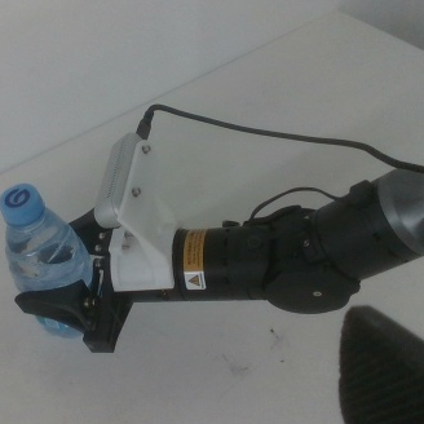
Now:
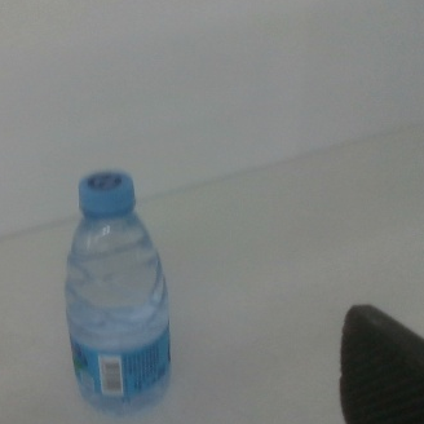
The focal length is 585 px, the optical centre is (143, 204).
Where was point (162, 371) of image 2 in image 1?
hidden
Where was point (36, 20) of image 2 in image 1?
out of view
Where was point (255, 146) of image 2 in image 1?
[153, 69]
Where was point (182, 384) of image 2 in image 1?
hidden
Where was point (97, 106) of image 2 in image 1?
[6, 71]
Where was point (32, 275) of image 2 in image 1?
out of view
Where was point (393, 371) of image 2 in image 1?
on the gripper
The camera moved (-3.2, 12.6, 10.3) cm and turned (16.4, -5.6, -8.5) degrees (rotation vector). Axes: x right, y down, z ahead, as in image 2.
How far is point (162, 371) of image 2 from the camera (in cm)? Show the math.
Match in image 1: hidden, so can't triangulate
Depth ≈ 39.5 cm
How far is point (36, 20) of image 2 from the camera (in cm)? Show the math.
Match in image 1: out of view, so can't triangulate
Depth ≈ 52.1 cm
